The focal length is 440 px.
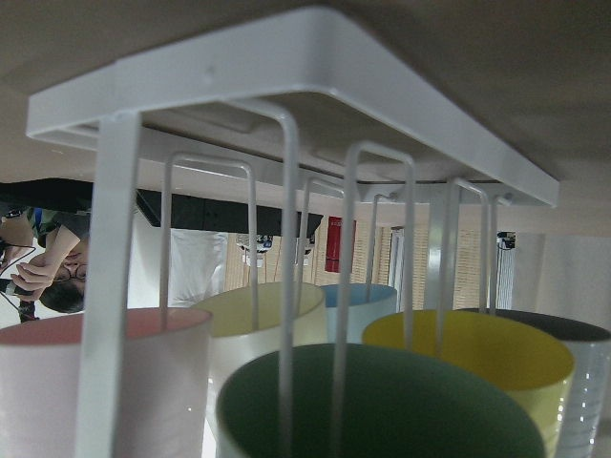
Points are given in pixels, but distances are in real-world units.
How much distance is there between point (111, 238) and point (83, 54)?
4.5 cm

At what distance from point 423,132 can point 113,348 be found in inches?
3.50

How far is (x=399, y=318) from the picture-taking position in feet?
0.698

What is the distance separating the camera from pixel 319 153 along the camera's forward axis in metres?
0.215

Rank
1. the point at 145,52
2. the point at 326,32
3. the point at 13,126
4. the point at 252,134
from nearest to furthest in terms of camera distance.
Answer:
the point at 326,32
the point at 145,52
the point at 252,134
the point at 13,126

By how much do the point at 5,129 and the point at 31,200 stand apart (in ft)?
1.065

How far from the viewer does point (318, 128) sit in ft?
0.543

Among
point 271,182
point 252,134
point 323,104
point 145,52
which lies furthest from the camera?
point 271,182

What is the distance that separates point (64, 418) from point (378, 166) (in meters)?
0.184

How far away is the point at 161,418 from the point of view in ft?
0.438

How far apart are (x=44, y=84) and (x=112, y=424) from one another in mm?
101

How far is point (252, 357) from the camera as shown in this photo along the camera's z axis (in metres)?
0.187

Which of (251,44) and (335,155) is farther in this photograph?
(335,155)

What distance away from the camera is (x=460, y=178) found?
0.803ft

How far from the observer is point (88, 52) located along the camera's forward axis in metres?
0.107

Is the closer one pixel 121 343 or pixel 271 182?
pixel 121 343

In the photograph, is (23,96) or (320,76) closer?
(320,76)

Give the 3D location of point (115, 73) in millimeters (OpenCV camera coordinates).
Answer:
(-47, -39, 110)

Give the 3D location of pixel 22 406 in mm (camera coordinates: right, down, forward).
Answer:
(-81, 50, 126)

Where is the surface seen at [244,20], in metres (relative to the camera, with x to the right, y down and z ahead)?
(-0.011, -0.040, 0.083)

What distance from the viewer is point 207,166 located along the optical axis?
8.61 inches

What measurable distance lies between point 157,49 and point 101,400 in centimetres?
8.4

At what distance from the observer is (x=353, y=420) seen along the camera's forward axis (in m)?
0.161
